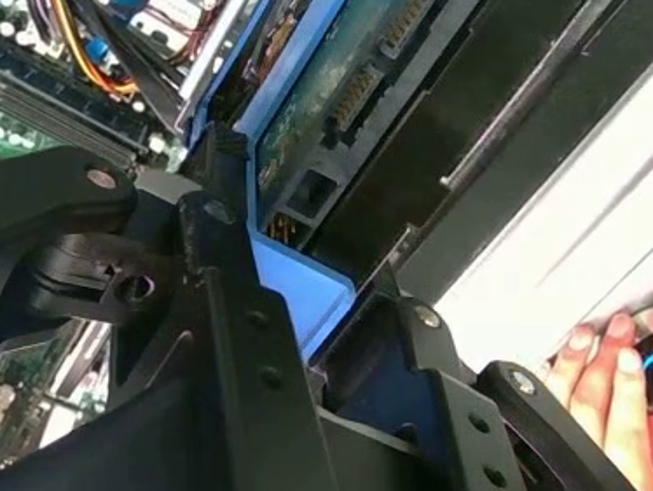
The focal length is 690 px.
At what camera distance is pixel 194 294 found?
9.6 centimetres

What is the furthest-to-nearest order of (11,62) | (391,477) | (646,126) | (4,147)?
(646,126), (4,147), (11,62), (391,477)

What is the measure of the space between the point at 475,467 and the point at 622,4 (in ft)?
0.480

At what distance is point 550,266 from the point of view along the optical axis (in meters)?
0.444

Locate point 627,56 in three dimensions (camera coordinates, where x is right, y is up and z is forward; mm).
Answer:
(80, 51, 195)

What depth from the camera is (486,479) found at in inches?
3.49

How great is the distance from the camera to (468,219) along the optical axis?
218 millimetres

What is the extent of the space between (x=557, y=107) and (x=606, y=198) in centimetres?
24.1

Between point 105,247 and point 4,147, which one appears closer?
point 105,247

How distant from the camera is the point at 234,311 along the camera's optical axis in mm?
91

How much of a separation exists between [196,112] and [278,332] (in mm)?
141

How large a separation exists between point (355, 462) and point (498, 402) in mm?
43

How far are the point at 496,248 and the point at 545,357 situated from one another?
0.310ft

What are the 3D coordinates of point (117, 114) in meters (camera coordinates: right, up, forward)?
(-0.106, 0.067, 0.342)

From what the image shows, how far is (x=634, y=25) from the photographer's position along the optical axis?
0.192 meters

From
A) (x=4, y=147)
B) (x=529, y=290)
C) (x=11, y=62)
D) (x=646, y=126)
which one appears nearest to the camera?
(x=11, y=62)

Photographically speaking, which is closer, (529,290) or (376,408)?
(376,408)

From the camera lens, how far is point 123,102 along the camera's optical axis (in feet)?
1.114

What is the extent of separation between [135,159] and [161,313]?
0.871 feet

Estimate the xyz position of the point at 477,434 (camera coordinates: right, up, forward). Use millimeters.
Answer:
(20, -25, 96)

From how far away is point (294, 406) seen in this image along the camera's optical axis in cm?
8.1

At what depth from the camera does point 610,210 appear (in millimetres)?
426

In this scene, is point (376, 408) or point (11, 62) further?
point (11, 62)
